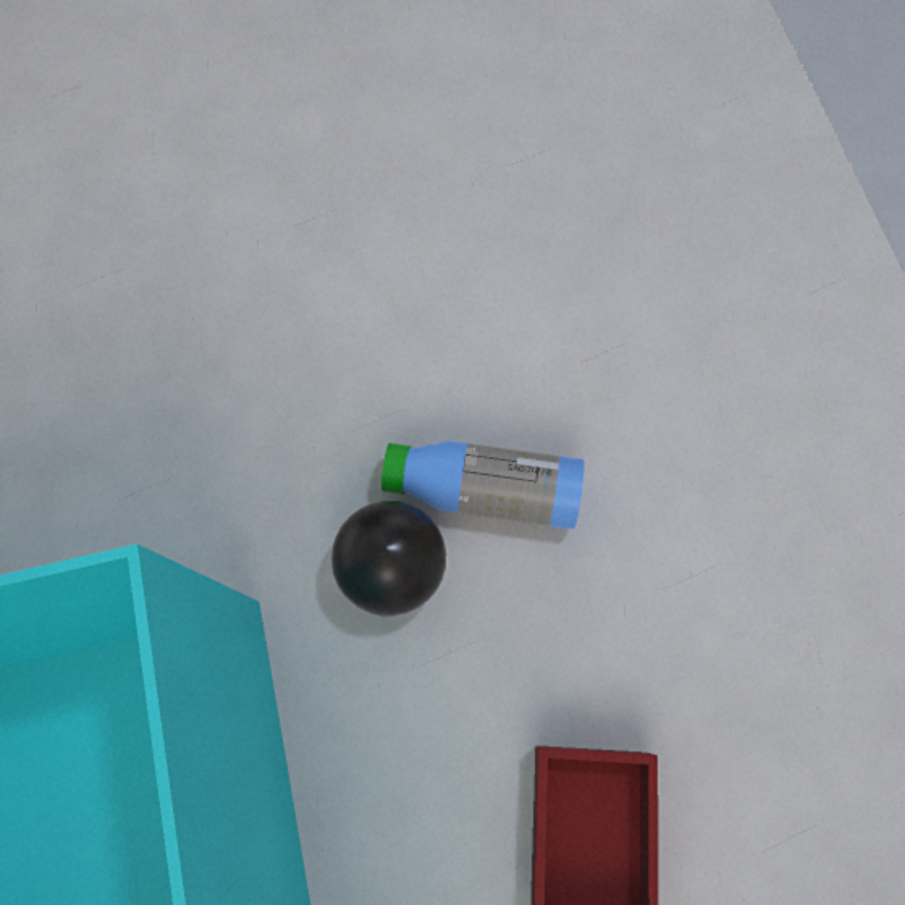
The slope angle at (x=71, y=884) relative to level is 0 degrees.
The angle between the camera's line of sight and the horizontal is 74 degrees.
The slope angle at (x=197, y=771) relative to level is 90 degrees.
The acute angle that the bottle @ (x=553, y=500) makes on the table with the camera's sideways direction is 9 degrees.
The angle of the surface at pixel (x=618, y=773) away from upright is 90 degrees.
